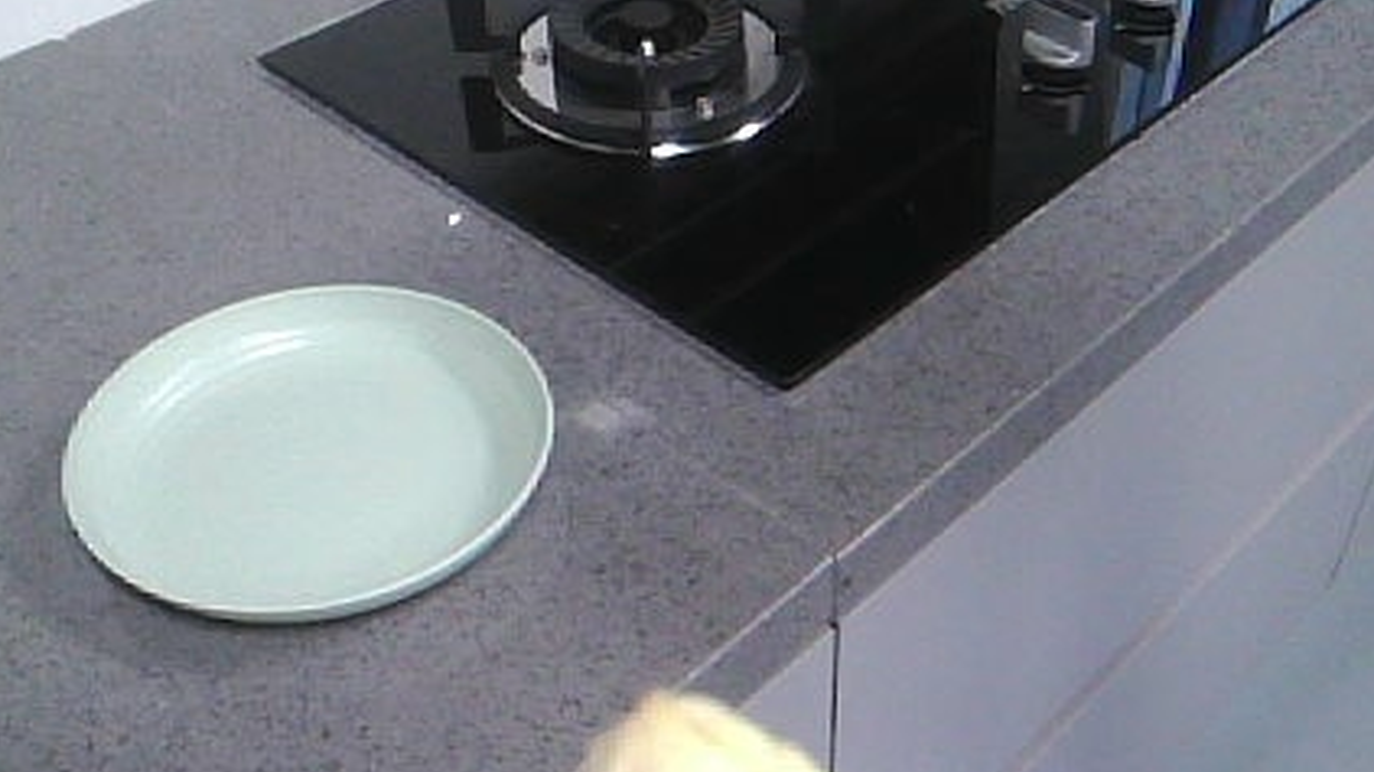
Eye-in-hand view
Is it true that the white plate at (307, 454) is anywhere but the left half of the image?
No
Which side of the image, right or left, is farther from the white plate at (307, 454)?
Right
